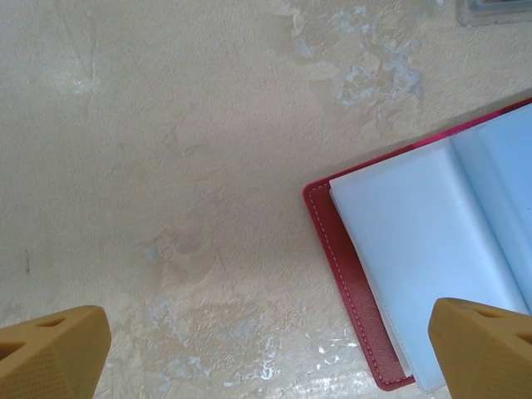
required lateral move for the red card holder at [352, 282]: Right.
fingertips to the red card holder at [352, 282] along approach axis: 5.6 cm.
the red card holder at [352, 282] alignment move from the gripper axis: 4.3 cm to the right, 3.6 cm down.
